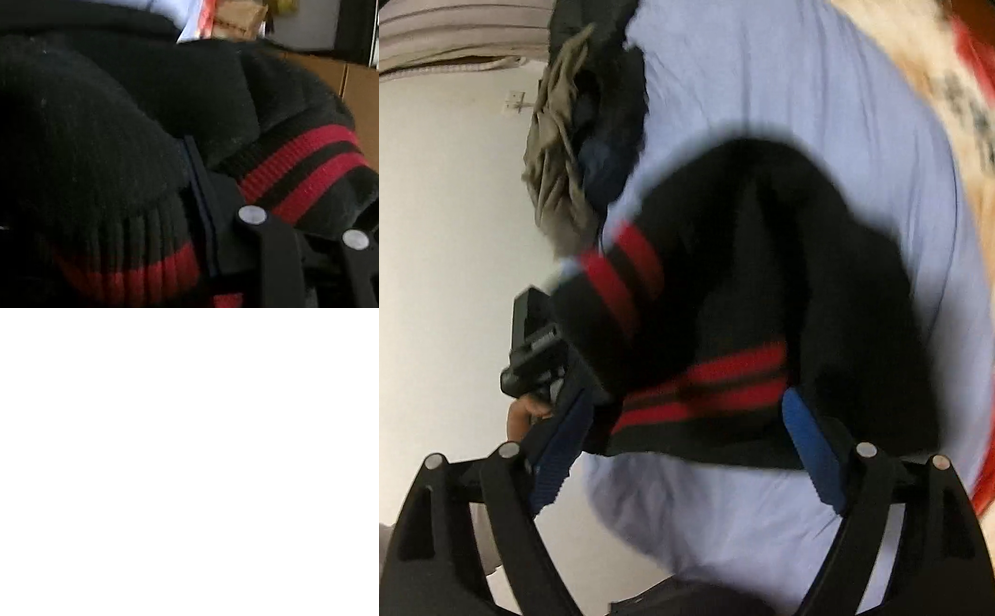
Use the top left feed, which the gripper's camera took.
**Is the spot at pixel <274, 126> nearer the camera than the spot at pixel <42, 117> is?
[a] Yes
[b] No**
b

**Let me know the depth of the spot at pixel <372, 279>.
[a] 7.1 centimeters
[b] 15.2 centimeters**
a

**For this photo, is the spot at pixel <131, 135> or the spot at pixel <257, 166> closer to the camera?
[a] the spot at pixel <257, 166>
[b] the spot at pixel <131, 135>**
b

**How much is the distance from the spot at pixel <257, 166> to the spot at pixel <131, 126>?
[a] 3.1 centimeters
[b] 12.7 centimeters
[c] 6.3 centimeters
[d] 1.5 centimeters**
c

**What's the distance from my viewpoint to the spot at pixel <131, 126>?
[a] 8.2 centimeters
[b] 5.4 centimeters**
a

